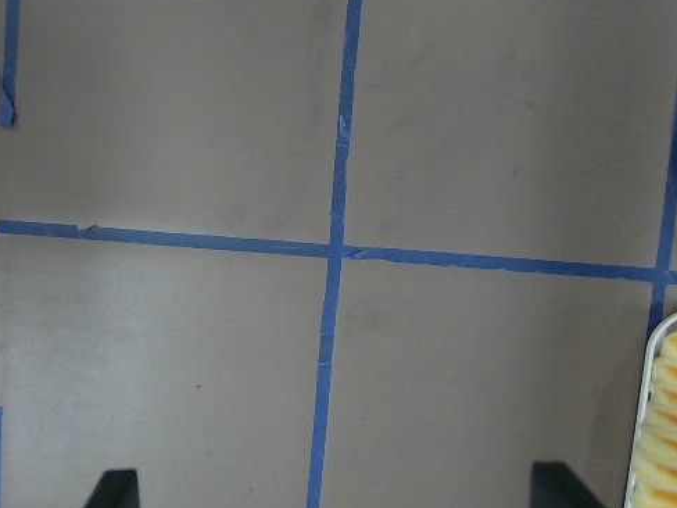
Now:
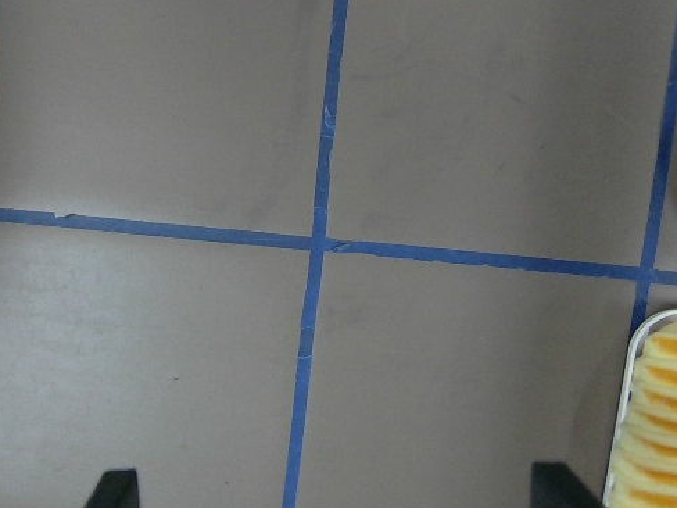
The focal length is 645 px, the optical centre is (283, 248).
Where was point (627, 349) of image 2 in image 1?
[645, 349]
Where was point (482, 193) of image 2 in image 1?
[497, 198]
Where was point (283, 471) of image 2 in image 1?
[306, 476]
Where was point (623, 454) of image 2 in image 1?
[644, 454]
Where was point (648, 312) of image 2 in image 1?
[665, 313]
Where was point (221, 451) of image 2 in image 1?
[244, 458]
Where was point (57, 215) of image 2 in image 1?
[79, 228]
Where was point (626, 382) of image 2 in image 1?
[645, 382]
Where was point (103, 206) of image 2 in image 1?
[124, 218]
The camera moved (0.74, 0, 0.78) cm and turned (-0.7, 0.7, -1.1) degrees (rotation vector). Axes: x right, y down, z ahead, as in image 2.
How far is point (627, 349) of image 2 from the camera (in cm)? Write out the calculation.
Match in image 1: (645, 349)
Lens distortion: small
Without the rotation = (645, 349) rotated by (0.7, -0.7, 1.1) degrees = (632, 347)
Disparity in x = 632 − 627 = 5 px, too small to triangulate
Estimated depth ≈ 47.1 cm
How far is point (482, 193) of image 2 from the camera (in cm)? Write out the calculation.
Match in image 1: (497, 198)
Lens distortion: small
Without the rotation = (497, 198) rotated by (0.7, -0.7, 1.1) degrees = (489, 194)
Disparity in x = 489 − 482 = 7 px, too small to triangulate
Estimated depth ≈ 45.9 cm
